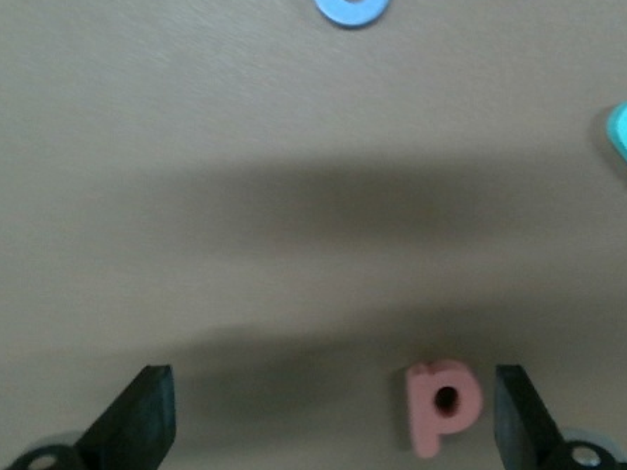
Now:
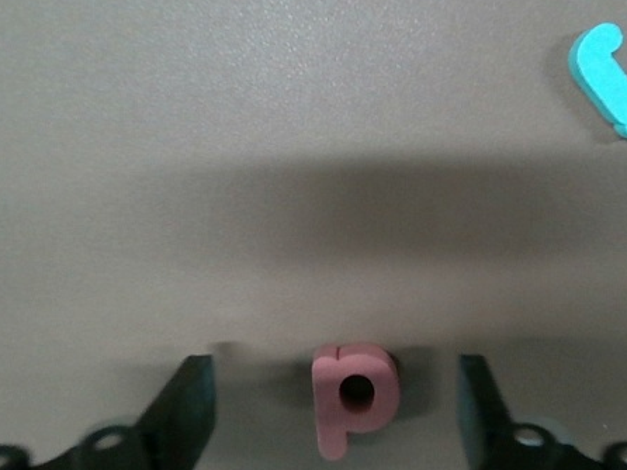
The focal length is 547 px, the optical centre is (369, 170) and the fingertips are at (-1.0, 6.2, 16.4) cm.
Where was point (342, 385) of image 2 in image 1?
[435, 395]
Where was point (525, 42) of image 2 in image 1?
[572, 113]
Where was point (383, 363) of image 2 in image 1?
[467, 376]
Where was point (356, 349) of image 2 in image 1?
[446, 366]
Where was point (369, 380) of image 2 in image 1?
[456, 391]
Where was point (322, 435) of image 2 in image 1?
[418, 437]
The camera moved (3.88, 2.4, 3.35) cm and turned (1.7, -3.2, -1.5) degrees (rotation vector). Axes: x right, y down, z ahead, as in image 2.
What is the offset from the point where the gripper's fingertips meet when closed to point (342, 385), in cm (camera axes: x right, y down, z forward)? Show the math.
Same point in image 1: (435, 395)
Lens distortion: small
Without the rotation = (435, 395) rotated by (-1.7, 3.2, 1.5) degrees = (461, 418)
Parallax in x = 461 - 342 = 119 px
Pixels from centre = 461 - 369 = 92 px
Depth = (focal length * move right - pixels from centre * move ahead) / parallax = (547 * 3.88 - 92 * 3.35) / 119 = (2122.36 - 308.2) / 119 = 1814.16 / 119 = 15.2 cm
Right of the camera = (x - centre x) * depth / focal length = (342 - 369) * 15.2 / 547 = -0.8 cm
Down from the camera = (y - centre y) * depth / focal length = (385 - 170) * 15.2 / 547 = 6.0 cm
Offset = (right, down, depth) - fingertips = (-0.8, 6.0, 15.2) - (-1.0, 6.2, 16.4) = (0.2, -0.2, -1.2) cm
Between the fingers? yes
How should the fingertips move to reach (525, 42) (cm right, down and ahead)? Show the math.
Same point in image 1: (572, 113)
Lens distortion: small
Without the rotation = (572, 113) rotated by (-1.7, 3.2, 1.5) degrees = (608, 134)
Parallax in y = 134 - 42 = 92 px
Pixels from centre = 134 - 170 = -36 px
Depth = (focal length * move down - pixels from centre * move ahead) / parallax = (547 * 2.4 - (-36) * 3.35) / 92 = (1312.8 - (-120.6)) / 92 = 1433.4 / 92 = 15.6 cm
Right of the camera = (x - centre x) * depth / focal length = (525 - 369) * 15.6 / 547 = 4.4 cm
Down from the camera = (y - centre y) * depth / focal length = (42 - 170) * 15.6 / 547 = -3.7 cm
Offset = (right, down, depth) - fingertips = (4.4, -3.7, 15.6) - (-1.0, 6.2, 16.4) = (5.4, -9.9, -0.8) cm
Between the fingers? no
